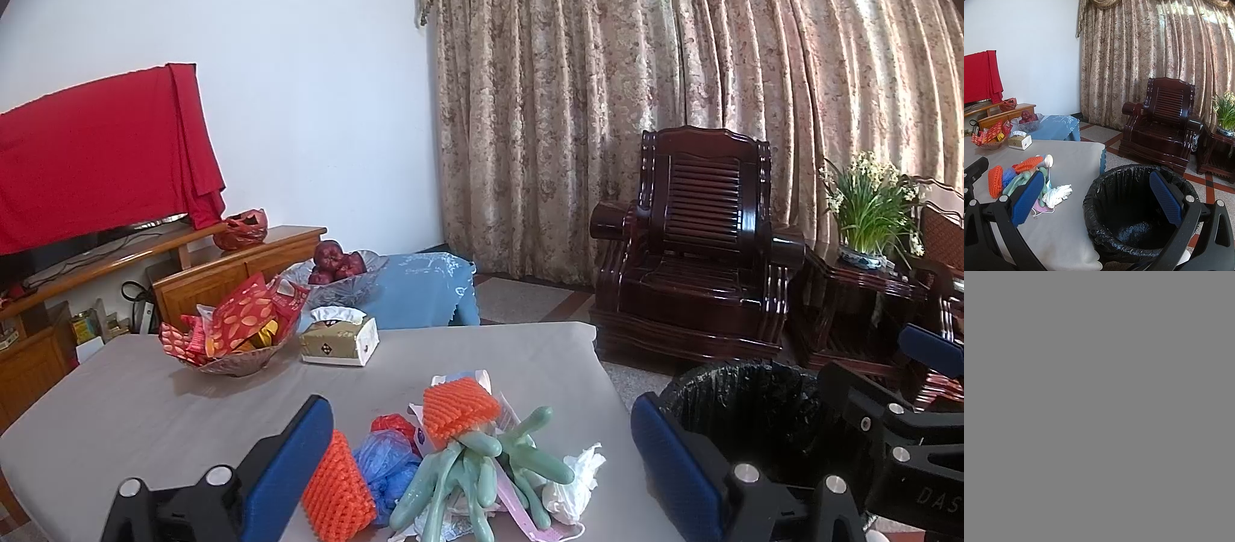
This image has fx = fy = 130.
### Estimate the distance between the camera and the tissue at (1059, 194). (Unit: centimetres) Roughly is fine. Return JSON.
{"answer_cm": 31}

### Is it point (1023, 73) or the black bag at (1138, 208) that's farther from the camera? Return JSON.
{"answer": "point (1023, 73)"}

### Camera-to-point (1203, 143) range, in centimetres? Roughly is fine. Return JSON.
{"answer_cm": 138}

